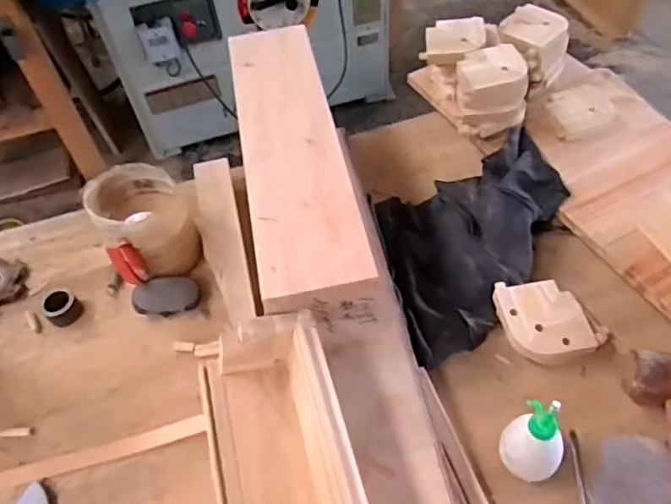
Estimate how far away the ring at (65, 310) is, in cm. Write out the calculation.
Endpoints: (48, 294), (74, 322)
Actual span ~ 5.4 cm
Span in pixels = sqrt((74 - 48)**2 + (322 - 294)**2) = 38 px
Focal length ~ 570 px
Distance = focal length * actual span / span in pixels = 570 * 5.4 / 38 = 81.0 cm
